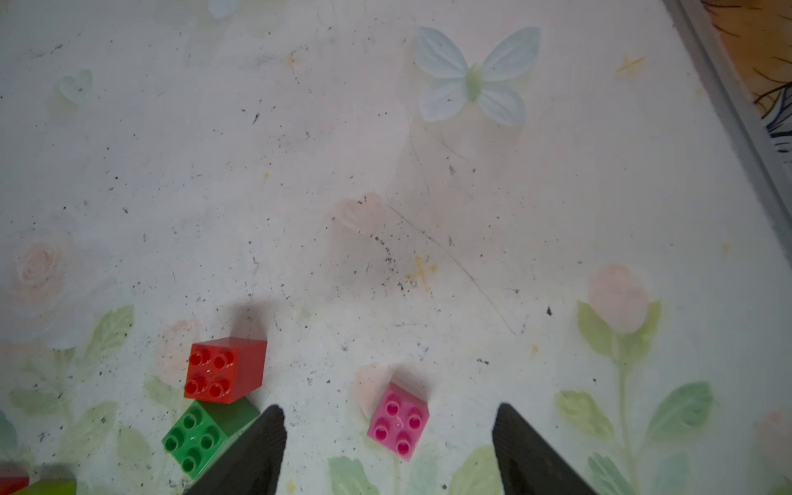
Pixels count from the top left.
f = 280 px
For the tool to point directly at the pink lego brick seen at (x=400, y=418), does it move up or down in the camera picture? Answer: down
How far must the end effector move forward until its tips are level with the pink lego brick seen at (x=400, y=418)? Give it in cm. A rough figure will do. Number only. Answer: 6
